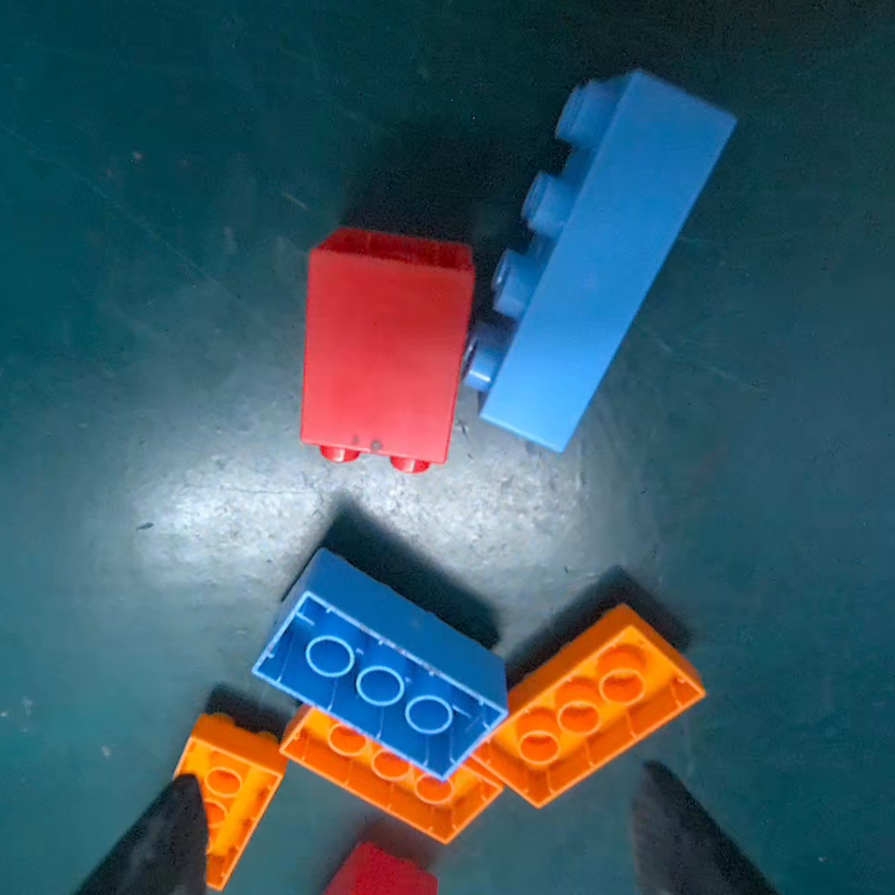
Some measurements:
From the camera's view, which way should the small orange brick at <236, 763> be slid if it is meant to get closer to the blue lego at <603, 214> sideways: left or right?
Right.
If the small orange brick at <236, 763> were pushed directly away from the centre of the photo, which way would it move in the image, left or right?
Left.
